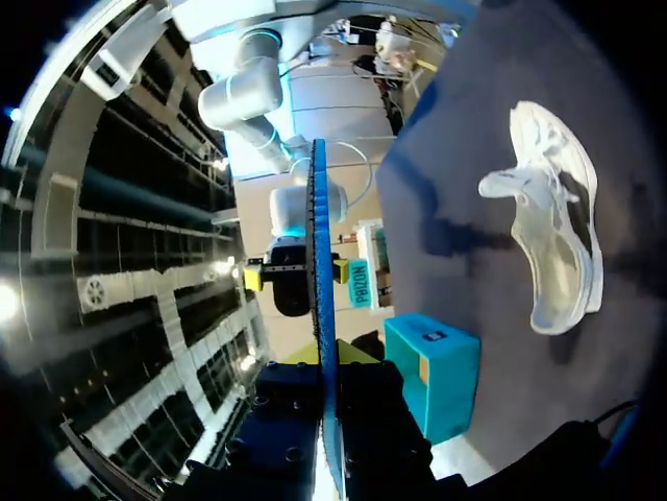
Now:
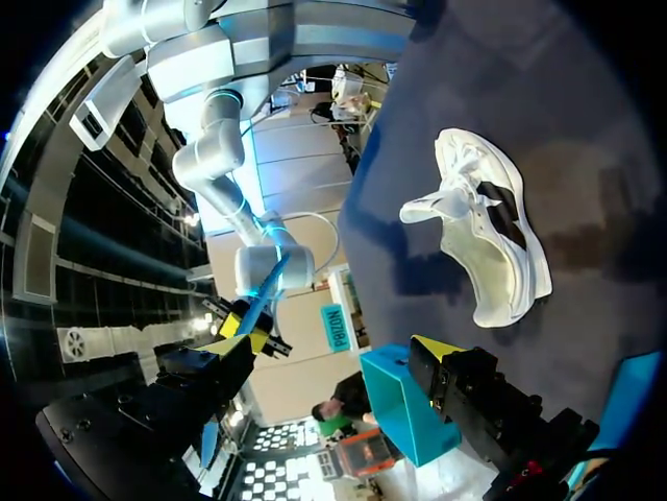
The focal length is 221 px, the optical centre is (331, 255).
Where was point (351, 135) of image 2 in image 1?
[394, 90]
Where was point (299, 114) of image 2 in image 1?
[340, 64]
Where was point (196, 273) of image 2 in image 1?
[222, 217]
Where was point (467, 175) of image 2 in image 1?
[548, 159]
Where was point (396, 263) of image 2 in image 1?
[439, 231]
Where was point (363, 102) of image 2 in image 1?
[409, 60]
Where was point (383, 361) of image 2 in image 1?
[410, 333]
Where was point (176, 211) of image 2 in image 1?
[205, 156]
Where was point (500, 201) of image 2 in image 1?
[578, 198]
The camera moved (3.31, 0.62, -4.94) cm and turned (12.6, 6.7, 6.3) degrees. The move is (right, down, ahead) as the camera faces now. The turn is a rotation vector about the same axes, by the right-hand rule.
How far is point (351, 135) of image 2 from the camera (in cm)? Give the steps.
Match in image 1: (394, 90)
Lens distortion: too large to triangulate
Depth by eye ≈ 250.1 cm
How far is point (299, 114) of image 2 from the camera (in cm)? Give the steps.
Match in image 1: (340, 64)
Lens distortion: too large to triangulate
Depth by eye ≈ 258.7 cm
